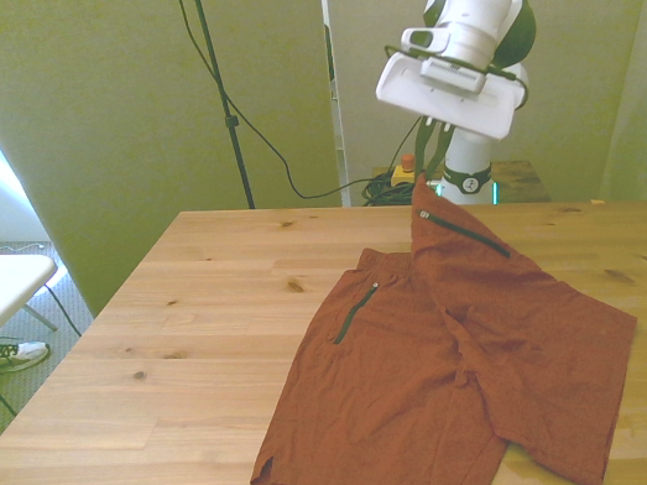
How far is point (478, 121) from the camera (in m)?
0.691
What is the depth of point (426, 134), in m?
0.707
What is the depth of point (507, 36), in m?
0.747
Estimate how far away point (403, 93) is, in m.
0.696
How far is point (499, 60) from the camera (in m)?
0.772
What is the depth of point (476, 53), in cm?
66.3
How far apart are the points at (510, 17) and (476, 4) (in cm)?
11.8
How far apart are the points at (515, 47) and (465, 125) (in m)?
0.171
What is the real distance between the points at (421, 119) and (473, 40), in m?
0.126
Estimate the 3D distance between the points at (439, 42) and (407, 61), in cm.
5.1
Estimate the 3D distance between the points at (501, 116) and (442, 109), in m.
0.085
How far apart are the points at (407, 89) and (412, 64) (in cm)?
3.4
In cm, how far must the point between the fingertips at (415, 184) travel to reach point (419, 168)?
2.7
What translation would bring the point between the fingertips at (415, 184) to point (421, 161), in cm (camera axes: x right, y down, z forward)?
0.8, -3.3, -1.6
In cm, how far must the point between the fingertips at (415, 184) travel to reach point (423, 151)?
5.1
